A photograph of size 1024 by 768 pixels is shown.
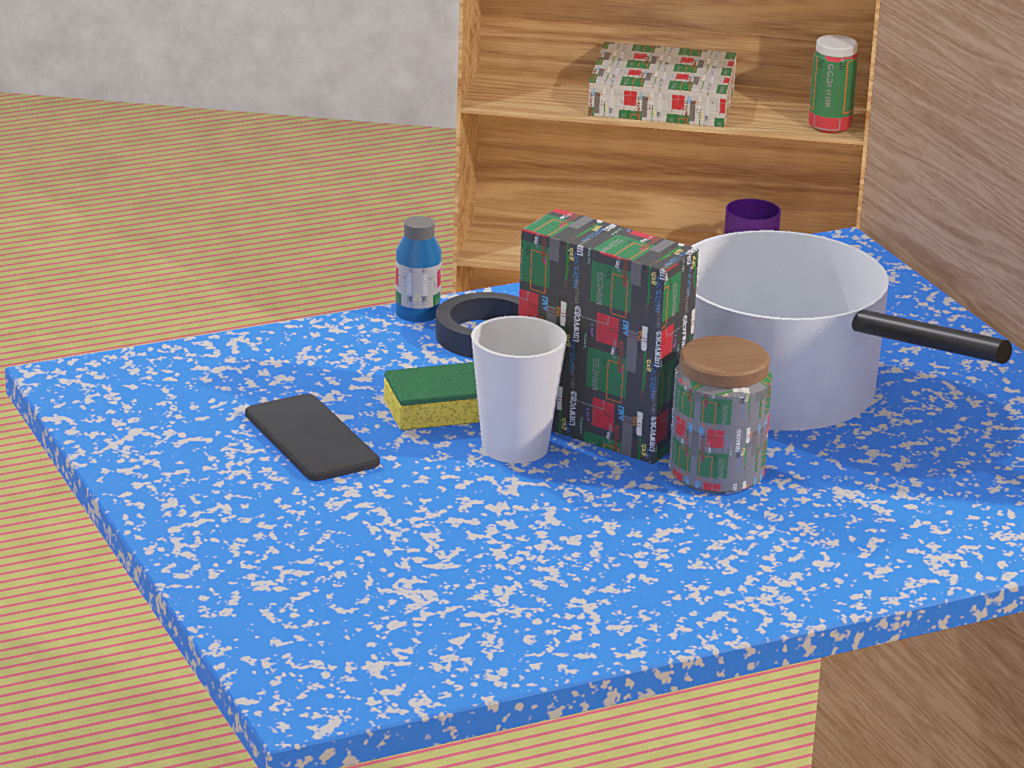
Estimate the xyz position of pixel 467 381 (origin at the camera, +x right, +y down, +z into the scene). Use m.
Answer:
(-0.041, -0.002, 2.801)

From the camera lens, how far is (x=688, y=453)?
2.677m

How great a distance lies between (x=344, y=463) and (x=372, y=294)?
2490 millimetres

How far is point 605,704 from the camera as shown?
2424mm

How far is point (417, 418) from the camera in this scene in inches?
109.24

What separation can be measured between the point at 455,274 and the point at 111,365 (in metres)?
1.844

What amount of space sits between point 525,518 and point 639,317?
0.681 feet

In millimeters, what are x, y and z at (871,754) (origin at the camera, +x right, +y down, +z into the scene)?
(406, 418, 3417)

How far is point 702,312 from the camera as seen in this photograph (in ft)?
9.138

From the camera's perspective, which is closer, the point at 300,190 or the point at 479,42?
the point at 479,42

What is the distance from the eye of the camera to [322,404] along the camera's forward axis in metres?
2.802

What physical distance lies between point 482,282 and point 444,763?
119.4cm

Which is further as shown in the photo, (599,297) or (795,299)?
(795,299)

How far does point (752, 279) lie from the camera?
2943mm

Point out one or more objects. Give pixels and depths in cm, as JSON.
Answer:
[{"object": "pot", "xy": [818, 350], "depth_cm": 276.7}, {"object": "jar", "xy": [720, 414], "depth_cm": 264.7}]

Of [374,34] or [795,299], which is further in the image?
[374,34]

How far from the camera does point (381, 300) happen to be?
16.924 feet

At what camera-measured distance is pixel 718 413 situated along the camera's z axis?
8.682ft
